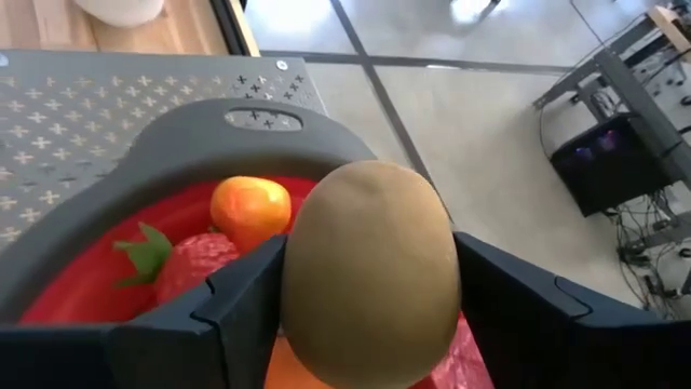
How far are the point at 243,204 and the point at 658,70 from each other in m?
3.031

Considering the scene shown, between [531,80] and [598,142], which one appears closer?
[598,142]

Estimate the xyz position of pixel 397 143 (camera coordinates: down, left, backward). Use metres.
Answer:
(-0.242, -0.266, -1.726)

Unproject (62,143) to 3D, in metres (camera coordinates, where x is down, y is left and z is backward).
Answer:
(-0.027, 0.151, -0.187)

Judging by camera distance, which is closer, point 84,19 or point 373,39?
point 84,19

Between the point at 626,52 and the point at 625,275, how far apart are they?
1366 millimetres

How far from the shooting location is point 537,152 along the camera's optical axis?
2210 mm

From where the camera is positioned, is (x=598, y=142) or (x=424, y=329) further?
(x=598, y=142)

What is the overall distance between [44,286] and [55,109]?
13.7 centimetres

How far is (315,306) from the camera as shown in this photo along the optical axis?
8.4 cm

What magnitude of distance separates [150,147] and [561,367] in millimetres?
134

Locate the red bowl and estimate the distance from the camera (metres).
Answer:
(65, 292), 0.111 metres

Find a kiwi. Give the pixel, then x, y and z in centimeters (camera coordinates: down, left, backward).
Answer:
[370, 275], at (1.9, -0.6, -8.1)

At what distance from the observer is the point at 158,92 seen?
0.739 ft

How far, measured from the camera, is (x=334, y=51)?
185.0cm

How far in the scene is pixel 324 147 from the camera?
0.159 metres

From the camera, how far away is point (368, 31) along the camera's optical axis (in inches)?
80.05

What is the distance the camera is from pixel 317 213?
0.090 meters

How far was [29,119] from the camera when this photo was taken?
18.5 cm
